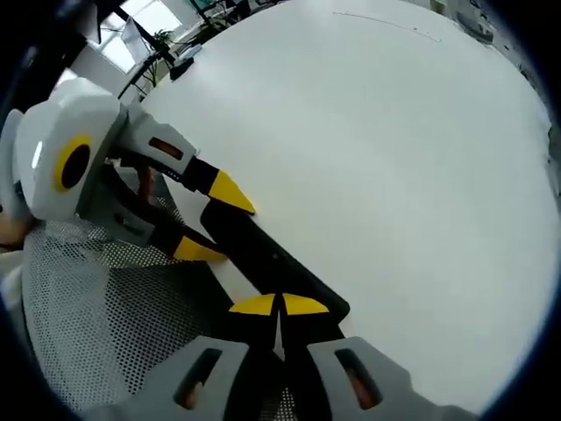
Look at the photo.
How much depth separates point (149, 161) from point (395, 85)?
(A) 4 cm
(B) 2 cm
A
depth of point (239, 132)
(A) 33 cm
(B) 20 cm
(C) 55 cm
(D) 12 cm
B
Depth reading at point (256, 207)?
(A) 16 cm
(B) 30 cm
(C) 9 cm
A
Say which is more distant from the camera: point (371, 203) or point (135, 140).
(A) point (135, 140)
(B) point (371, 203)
B
